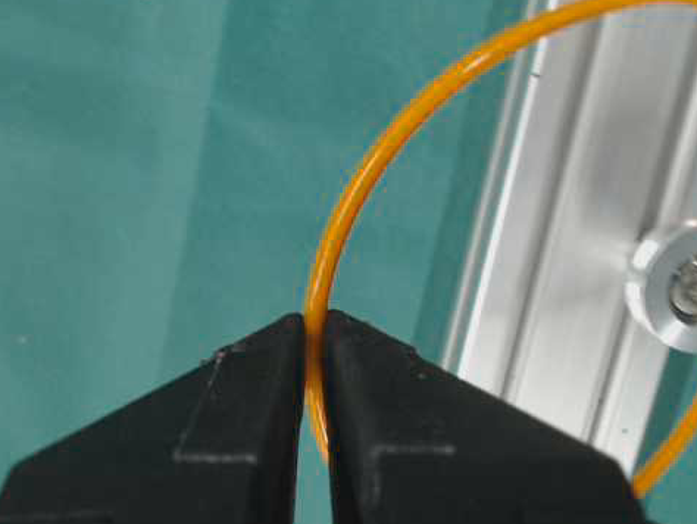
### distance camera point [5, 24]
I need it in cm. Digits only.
28.2

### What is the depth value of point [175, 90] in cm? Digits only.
29.0

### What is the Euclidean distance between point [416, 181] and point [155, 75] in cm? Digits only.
8.6

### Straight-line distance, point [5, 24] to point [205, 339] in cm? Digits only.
11.3

